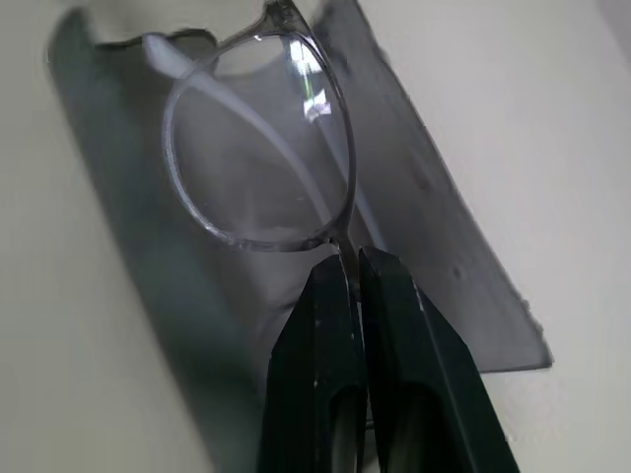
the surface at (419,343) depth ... 6.2 centimeters
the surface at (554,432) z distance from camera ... 16.3 centimeters
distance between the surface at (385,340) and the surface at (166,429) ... 7.6 centimeters
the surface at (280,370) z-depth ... 6.1 centimeters
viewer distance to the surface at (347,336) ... 6.4 centimeters
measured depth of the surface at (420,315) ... 6.7 centimeters
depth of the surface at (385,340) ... 6.3 centimeters
